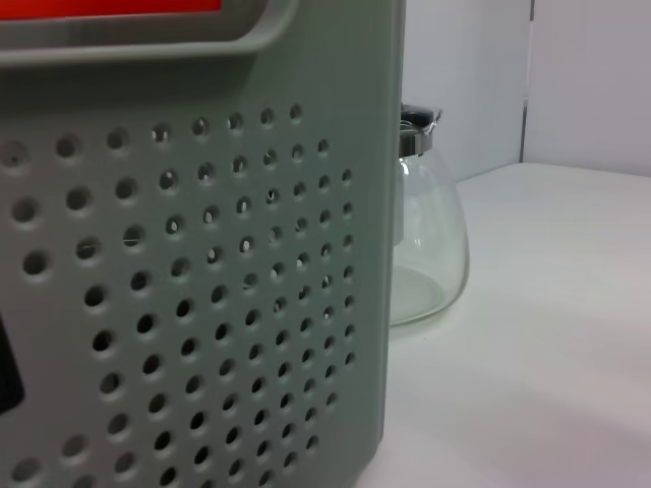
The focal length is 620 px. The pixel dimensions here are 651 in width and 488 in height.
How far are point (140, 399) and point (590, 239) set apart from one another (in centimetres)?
43.1

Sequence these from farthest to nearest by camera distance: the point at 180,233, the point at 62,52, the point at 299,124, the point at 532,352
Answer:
the point at 532,352 → the point at 299,124 → the point at 180,233 → the point at 62,52

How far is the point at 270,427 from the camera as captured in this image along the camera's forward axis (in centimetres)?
17.8

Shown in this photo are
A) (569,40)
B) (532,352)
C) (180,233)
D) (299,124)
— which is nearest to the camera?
(180,233)

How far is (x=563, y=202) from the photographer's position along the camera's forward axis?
589 mm

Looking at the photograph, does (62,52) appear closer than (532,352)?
Yes

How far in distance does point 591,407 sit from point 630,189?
416mm

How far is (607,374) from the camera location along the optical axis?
0.302 metres

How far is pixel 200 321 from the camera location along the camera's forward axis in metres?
0.151

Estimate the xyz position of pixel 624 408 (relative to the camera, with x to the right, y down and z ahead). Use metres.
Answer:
(0.135, 0.071, 0.276)

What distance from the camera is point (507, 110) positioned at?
2.369ft

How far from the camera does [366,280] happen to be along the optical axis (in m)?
0.202

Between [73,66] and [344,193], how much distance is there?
3.55 inches

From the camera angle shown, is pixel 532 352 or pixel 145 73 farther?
pixel 532 352

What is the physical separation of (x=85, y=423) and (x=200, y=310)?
3.5 cm

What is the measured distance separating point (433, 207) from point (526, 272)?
0.371 feet

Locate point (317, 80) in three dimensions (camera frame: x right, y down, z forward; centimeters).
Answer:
(0.0, -4.4, 16.4)

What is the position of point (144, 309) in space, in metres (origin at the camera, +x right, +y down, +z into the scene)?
(-0.039, 0.014, 0.138)

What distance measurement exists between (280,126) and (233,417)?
3.07 inches

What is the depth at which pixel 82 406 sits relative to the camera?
0.432 ft

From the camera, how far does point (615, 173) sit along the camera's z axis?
0.693 meters

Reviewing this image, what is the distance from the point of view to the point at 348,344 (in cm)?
20.0

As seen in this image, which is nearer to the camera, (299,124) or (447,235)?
(299,124)
